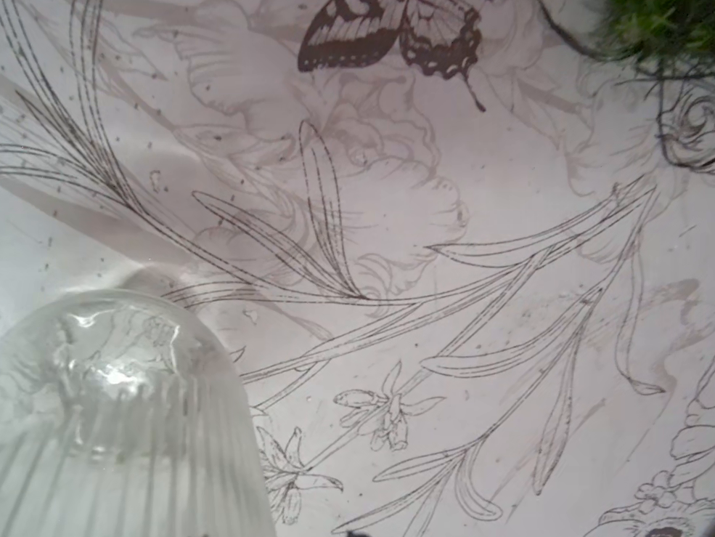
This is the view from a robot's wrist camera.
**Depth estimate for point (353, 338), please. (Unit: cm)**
18.9

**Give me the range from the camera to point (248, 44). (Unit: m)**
0.149

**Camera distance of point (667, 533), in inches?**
11.1

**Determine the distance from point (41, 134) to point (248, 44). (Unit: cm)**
6.8

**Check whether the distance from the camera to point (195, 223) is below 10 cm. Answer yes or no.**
no

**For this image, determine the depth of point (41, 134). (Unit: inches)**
5.3

